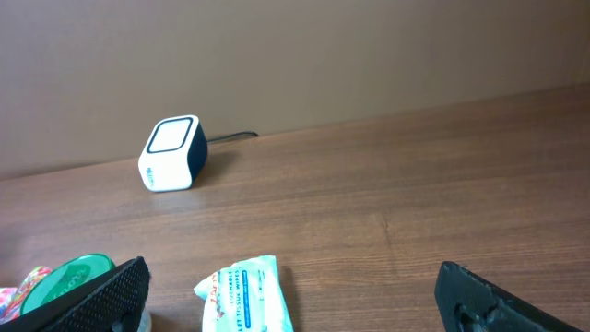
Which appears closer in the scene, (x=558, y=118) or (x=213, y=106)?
(x=558, y=118)

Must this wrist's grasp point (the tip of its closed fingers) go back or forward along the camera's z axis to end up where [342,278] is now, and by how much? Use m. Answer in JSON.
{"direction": "forward", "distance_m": 0.193}

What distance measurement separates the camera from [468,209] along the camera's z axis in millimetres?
332

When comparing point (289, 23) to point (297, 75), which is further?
point (297, 75)

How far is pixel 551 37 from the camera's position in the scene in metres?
0.51

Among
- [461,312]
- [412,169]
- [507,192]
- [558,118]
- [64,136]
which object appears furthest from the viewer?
[64,136]

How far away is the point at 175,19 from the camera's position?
52.4cm

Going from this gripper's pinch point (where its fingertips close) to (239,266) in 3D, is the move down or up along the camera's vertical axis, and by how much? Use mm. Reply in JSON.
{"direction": "down", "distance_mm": 59}

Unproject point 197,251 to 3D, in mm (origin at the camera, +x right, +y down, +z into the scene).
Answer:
(-115, 105, 363)

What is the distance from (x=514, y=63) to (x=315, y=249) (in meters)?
0.51

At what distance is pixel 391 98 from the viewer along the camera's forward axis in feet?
1.90

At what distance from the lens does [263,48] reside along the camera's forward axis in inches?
21.37

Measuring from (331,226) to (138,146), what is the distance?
50.3cm

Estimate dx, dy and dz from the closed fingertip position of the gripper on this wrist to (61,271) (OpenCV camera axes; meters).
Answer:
(-0.187, 0.051, 0.145)

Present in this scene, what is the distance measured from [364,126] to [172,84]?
38.2 centimetres

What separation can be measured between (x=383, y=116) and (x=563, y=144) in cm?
27.8

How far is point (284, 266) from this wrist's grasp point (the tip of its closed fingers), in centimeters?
23.1

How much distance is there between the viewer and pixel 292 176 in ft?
1.54

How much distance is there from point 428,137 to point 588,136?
0.20m

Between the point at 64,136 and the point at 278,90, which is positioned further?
the point at 64,136

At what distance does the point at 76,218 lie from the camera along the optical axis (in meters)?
0.49

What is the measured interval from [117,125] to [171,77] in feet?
0.56

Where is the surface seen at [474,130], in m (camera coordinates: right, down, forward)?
(0.294, -0.056, 0.480)

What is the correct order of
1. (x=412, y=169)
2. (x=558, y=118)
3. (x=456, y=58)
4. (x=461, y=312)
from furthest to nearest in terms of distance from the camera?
(x=456, y=58)
(x=558, y=118)
(x=412, y=169)
(x=461, y=312)

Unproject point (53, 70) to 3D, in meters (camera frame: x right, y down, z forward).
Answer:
(-0.467, -0.184, 0.578)

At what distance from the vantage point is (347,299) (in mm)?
267

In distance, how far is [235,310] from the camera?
0.24 m
